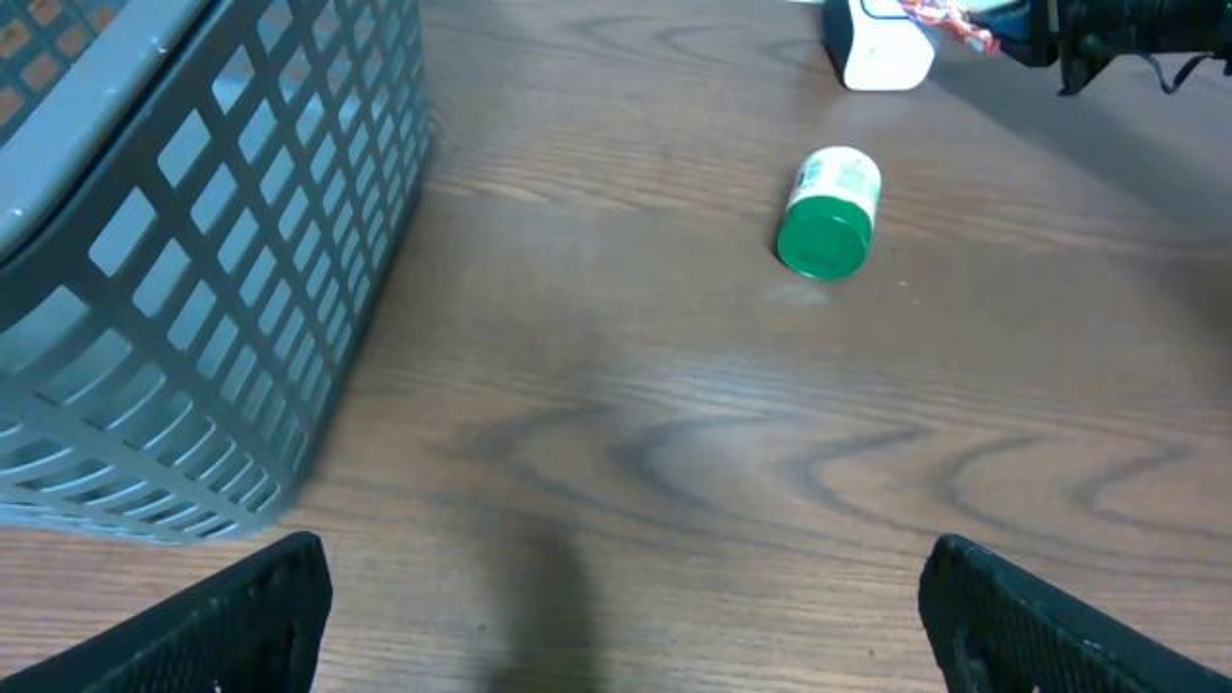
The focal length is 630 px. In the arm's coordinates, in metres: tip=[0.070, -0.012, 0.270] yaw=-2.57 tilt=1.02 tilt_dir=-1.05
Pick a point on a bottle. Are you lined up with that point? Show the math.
Bottle: pixel (832, 205)
Where the gripper would land if it went straight down: (572, 691)
Gap right in the image ≈ 0.171 m
Gap up in the image ≈ 0.306 m
Image right, in the arm's axes = (cos(yaw), sin(yaw)) = (cos(-2.57), sin(-2.57)) = (-0.841, -0.541)
Image up, in the arm's axes = (-sin(yaw), cos(yaw)) = (0.541, -0.841)
Move = gap right × image right + gap up × image up = 0.171 × (-0.841, -0.541) + 0.306 × (0.541, -0.841) = (0.022, -0.350) m
Target = tip + move = (0.070, -0.012) + (0.022, -0.350) = (0.092, -0.362) m
Distance to move = √(0.022² + (-0.350)²) = 0.351 m
Lined up (within 0.02 m)? 0.351 ≥ 0.02, so no
